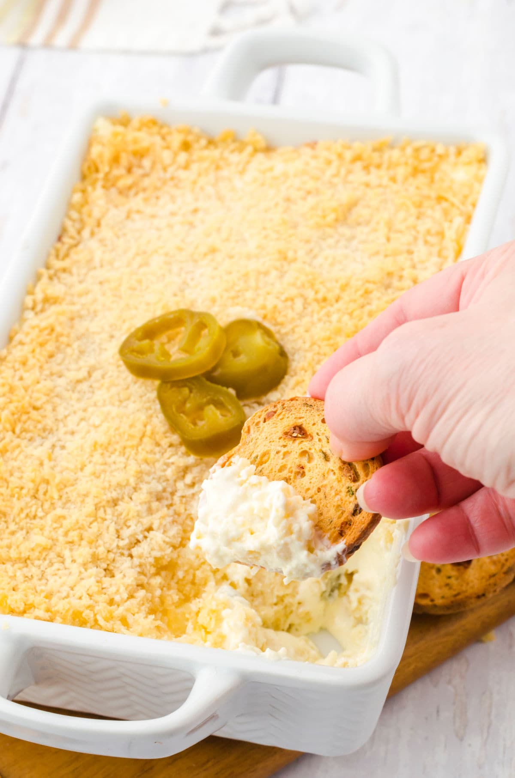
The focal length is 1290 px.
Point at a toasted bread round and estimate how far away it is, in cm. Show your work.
Pixel: (310, 467)
Opposite edges: (260, 411), (369, 533)
Apparent size = sqrt((369 - 260)^2 + (533 - 411)^2) = 164 px
Real size ≈ 4.7 cm
Distance = focal length * real size / apparent size = 1290 * 4.7 / 164 = 37.0 cm
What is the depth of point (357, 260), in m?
0.46
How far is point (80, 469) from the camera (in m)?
0.40
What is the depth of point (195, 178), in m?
0.49
